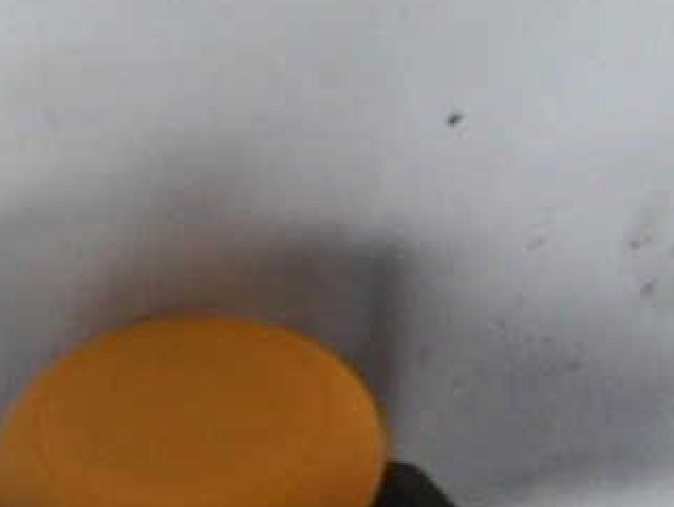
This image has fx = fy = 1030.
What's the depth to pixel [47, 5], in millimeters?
98
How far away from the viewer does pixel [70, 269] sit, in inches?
4.3
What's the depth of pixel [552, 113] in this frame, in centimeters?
11.4
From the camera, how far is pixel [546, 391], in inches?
5.1
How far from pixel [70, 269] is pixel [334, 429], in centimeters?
3.4
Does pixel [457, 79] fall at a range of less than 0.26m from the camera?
yes
